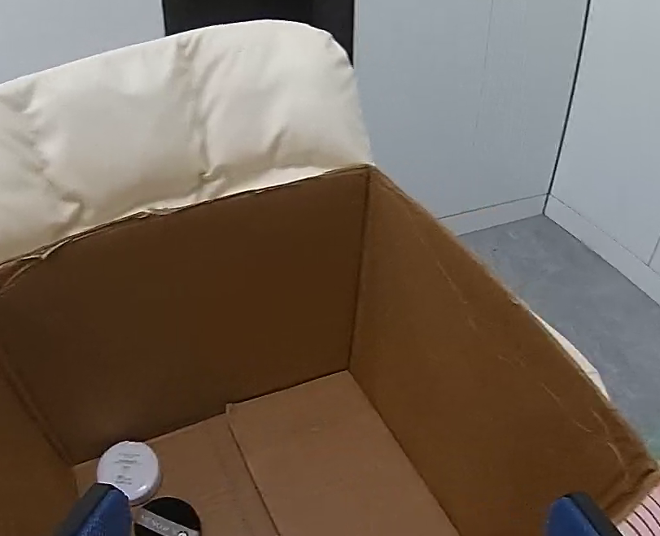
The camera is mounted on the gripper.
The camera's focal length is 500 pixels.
**Question:** Point to an open cardboard box, then give the depth in millimetres. Return JSON.
**Answer:** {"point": [455, 323], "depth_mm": 309}

**Question:** Is there a white round jar in view? Return JSON.
**Answer:** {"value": true}

**Question:** What's the distance from my viewpoint to the spot at pixel (507, 68) in millimetres? Return JSON.
**Answer:** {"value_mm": 1183}

**Question:** Less than 200 mm between the lens and the spot at pixel (426, 226)? Return JSON.
**Answer:** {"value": false}

